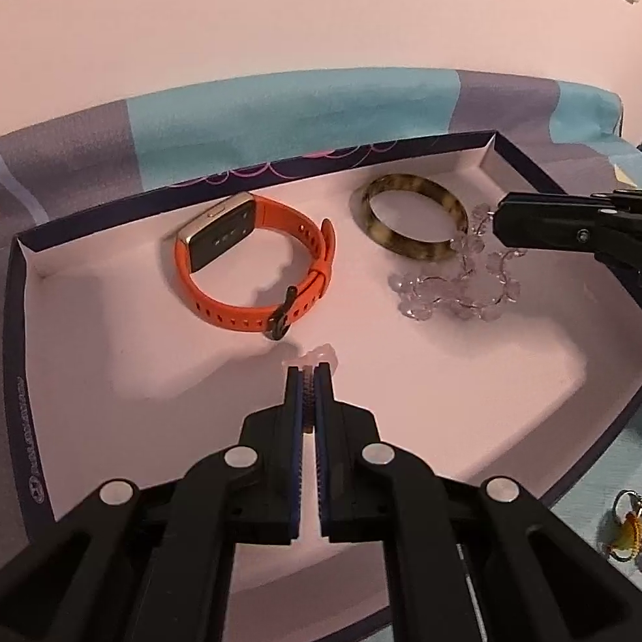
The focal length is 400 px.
- If I drew a straight line from the white tray at <137, 387> to the orange-strapped watch at <231, 218>, how long would it be?
- About 8.4 centimeters
- Test: the orange-strapped watch width greater than 20 centimeters?
- Nope
- For this image, determine the depth of the orange-strapped watch.
- About 17.7 centimeters
